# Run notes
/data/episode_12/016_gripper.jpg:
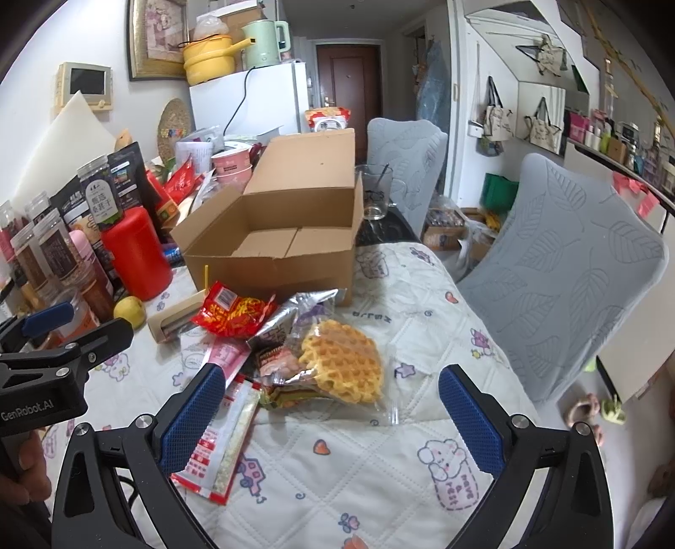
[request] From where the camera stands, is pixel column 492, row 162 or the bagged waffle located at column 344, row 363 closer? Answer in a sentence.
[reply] The closer one is the bagged waffle located at column 344, row 363.
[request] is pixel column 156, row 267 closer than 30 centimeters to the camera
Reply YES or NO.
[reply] NO
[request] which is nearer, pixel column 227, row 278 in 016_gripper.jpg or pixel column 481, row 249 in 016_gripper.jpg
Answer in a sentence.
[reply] Pixel column 227, row 278 in 016_gripper.jpg is closer to the camera.
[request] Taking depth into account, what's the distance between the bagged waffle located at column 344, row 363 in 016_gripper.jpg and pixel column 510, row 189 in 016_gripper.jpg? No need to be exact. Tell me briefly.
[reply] Best guess: 214 centimeters.
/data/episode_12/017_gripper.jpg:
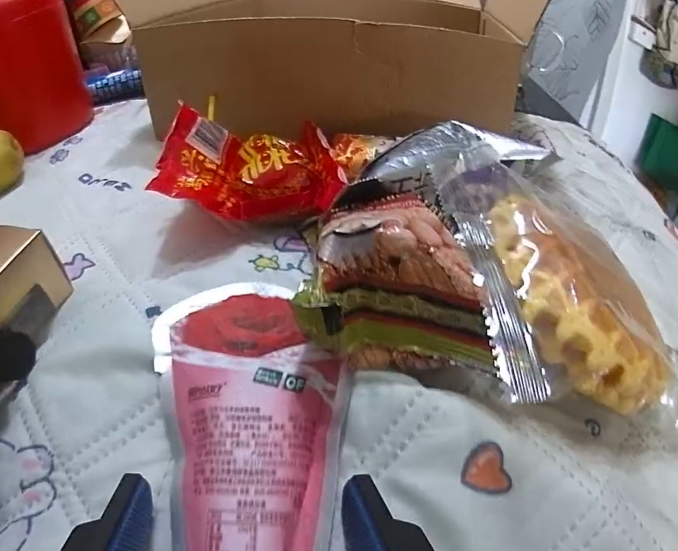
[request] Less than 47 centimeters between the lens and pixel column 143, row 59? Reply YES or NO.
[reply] YES
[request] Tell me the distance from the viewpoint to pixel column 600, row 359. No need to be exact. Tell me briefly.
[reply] 11 centimeters, roughly.
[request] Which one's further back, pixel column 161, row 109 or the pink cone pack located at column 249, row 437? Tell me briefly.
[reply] Looks like pixel column 161, row 109.
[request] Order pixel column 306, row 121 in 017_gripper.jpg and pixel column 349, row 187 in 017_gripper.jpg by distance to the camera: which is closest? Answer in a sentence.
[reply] That's pixel column 349, row 187 in 017_gripper.jpg.
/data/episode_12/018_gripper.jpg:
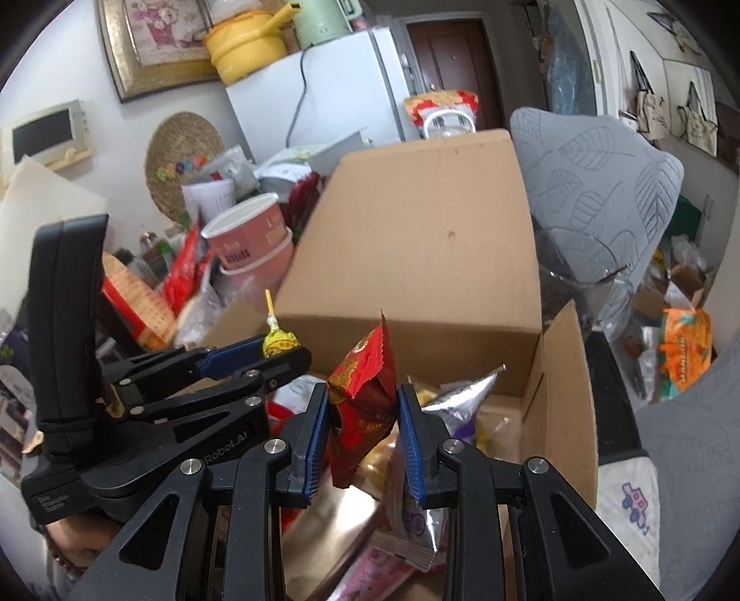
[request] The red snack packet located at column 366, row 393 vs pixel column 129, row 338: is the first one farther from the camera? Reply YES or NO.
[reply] NO
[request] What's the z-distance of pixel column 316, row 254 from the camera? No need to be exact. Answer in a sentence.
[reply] It's 27 centimeters away.
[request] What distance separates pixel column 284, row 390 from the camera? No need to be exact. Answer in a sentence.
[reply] That's 24 centimeters.
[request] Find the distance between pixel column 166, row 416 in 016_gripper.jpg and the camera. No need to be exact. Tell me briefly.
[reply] 7 centimeters from the camera.
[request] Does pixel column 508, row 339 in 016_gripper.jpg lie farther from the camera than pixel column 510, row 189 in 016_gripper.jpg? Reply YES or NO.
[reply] NO
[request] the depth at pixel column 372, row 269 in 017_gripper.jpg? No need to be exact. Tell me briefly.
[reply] 13 centimeters.
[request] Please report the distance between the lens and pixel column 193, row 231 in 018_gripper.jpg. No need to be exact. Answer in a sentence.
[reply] Its depth is about 39 centimeters.
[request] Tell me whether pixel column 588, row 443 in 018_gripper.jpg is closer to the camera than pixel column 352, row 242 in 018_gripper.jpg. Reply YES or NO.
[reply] YES
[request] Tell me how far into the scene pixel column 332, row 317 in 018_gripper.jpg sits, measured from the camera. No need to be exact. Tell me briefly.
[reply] Depth: 23 centimeters.
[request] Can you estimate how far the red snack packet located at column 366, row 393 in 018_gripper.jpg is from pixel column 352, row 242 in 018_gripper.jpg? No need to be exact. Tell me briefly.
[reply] Somewhere around 19 centimeters.
